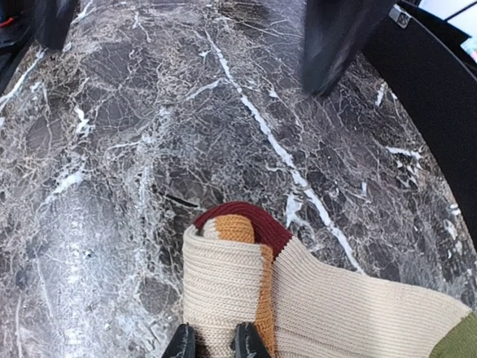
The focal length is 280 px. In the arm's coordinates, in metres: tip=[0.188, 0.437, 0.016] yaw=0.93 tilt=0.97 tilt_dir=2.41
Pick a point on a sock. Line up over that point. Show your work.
Sock: at (340, 329)
Going straight down, the gripper lands at: (215, 337)
Gap right in the picture ≈ 0.059 m
Gap up in the picture ≈ -0.001 m
Picture right, in the arm's axes = (cos(yaw), sin(yaw)) = (cos(0.93), sin(0.93)) = (0.598, 0.802)
Picture up, in the arm's axes = (-sin(yaw), cos(yaw)) = (-0.802, 0.598)
Move = gap right × picture right + gap up × picture up = 0.059 × (0.598, 0.802) + (-0.001) × (-0.802, 0.598) = (0.036, 0.047) m
Target = tip + move = (0.188, 0.437) + (0.036, 0.047) = (0.224, 0.484) m
Distance to move = √(0.036² + 0.047²) = 0.059 m
Already lined up (within 0.02 m)? 0.059 ≥ 0.02, so no
